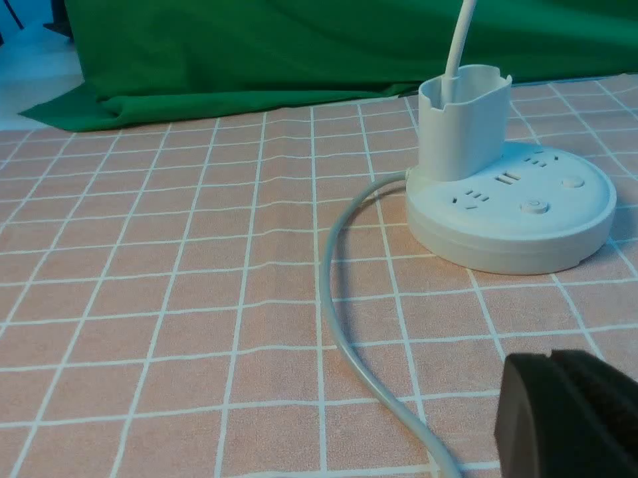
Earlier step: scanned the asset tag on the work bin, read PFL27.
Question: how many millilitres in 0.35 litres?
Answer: 350 mL

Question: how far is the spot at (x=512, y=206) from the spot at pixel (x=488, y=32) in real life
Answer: 26.4 centimetres.

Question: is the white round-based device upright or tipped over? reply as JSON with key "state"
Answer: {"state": "upright"}

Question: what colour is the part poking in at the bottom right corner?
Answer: black

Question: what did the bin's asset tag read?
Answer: PFL27

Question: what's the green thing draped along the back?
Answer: a cloth

